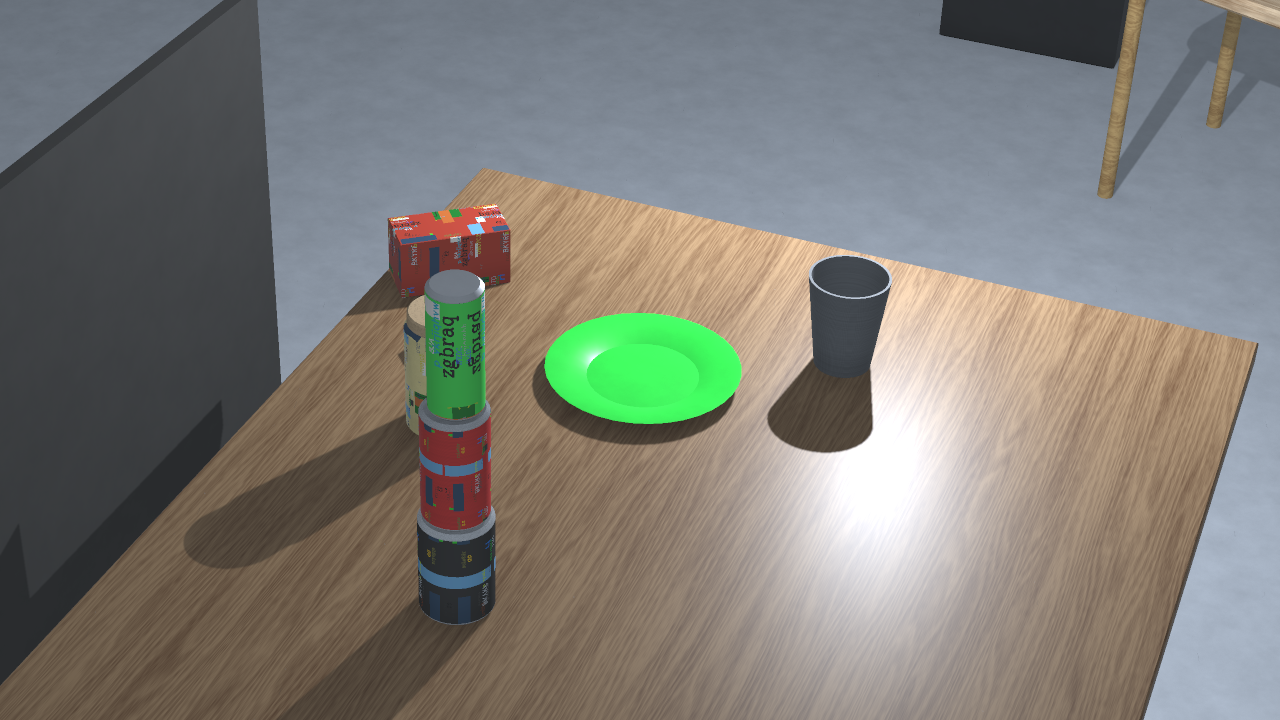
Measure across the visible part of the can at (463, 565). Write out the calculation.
Real size: about 7.2 cm
Edges: (418, 565), (495, 565)
Apparent size = 495 - 418 = 77 px
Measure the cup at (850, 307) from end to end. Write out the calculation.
Real size: about 13.6 cm
Edges: (850, 255), (850, 377)
Apparent size = 377 - 255 = 122 px
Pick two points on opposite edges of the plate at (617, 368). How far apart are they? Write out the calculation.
Real size: about 21.7 cm
Edges: (545, 368), (741, 368)
Apparent size = 741 - 545 = 196 px
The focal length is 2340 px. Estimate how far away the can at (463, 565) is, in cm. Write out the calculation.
Distance = focal length * real size / apparent size = 2340 * 7.2 / 77 = 218.8 cm
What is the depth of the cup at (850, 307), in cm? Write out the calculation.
Distance = focal length * real size / apparent size = 2340 * 13.6 / 122 = 260.9 cm
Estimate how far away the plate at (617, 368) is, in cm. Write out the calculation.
Distance = focal length * real size / apparent size = 2340 * 21.7 / 196 = 259.1 cm
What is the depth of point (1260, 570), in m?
3.338
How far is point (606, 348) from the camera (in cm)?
263.1
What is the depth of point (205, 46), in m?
2.885
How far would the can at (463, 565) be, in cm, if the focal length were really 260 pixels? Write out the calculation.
Distance = focal length * real size / apparent size = 260 * 7.2 / 77 = 24.3 cm
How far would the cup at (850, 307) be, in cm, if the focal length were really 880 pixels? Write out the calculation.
Distance = focal length * real size / apparent size = 880 * 13.6 / 122 = 98.1 cm
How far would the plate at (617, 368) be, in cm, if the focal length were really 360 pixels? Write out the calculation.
Distance = focal length * real size / apparent size = 360 * 21.7 / 196 = 39.9 cm
